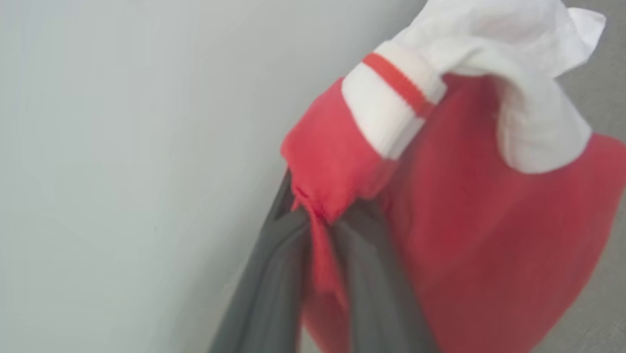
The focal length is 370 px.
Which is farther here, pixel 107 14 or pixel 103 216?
pixel 103 216

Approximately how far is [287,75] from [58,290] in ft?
1.500

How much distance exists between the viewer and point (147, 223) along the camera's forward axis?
0.586 metres

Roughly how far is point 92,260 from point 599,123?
2.188ft

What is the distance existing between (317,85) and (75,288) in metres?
0.471

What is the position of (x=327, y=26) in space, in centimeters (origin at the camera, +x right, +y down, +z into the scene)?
(2.0, -21.2, 50.5)

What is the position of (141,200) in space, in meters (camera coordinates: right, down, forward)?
(-0.243, 0.033, 0.549)

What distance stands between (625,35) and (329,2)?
0.344 meters

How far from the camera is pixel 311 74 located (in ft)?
1.804

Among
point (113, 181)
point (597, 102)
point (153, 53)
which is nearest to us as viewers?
point (597, 102)

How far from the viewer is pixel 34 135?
40.8 centimetres

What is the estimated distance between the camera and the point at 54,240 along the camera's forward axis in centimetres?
51.6

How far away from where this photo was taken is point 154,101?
454 mm

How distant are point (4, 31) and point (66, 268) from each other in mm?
355

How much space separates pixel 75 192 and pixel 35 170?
0.058m

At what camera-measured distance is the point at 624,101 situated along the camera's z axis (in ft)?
1.025

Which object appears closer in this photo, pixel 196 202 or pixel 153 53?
pixel 153 53

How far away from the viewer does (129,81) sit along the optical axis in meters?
0.420

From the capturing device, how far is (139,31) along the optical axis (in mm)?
388

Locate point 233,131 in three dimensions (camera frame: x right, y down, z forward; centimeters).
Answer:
(-11.6, -6.6, 54.7)

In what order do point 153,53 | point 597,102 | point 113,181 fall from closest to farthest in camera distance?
point 597,102, point 153,53, point 113,181

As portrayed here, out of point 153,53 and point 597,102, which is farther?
point 153,53

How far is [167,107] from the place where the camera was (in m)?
0.468
